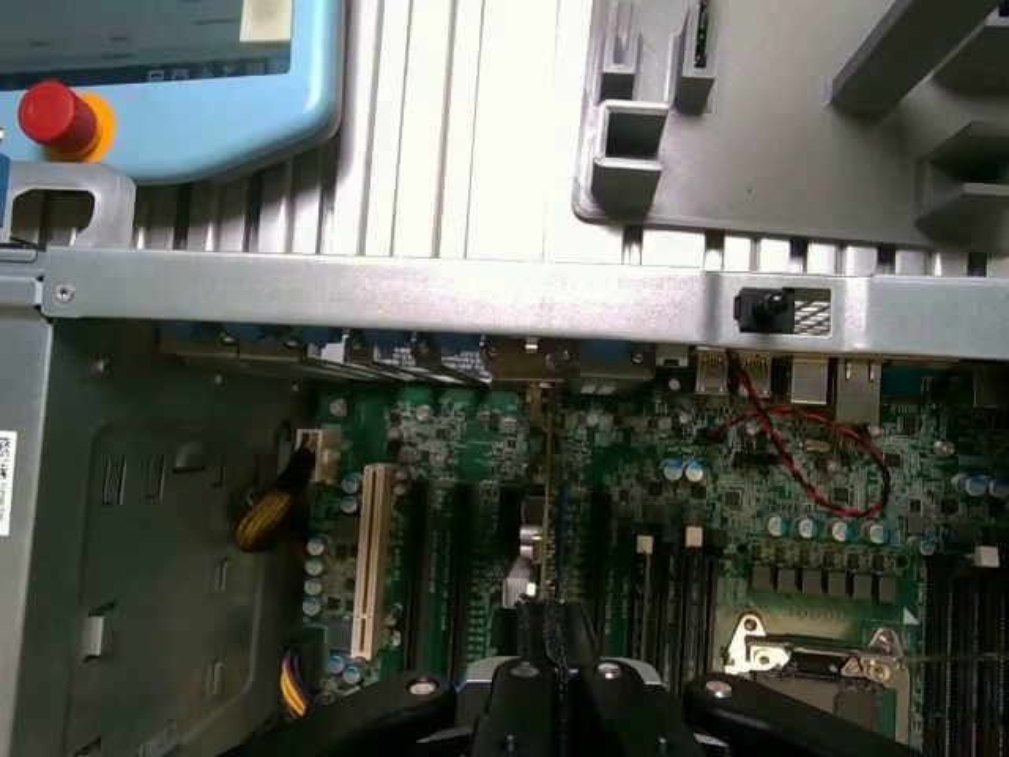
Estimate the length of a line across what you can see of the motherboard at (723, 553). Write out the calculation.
Physical size ≈ 28.9 cm
Endpoints: (308, 542), (998, 561)
Size in pixels = √((998 − 308)² + (561 − 542)²) = 690 px
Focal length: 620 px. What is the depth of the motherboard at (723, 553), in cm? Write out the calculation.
Depth = focal length × physical size / size in pixels = 620 × 28.9 / 690 = 26.0 cm
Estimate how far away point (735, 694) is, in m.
0.097
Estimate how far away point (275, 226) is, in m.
0.320
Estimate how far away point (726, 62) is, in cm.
30.1
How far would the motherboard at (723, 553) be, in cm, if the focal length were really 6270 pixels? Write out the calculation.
Depth = focal length × physical size / size in pixels = 6270 × 28.9 / 690 = 262.6 cm
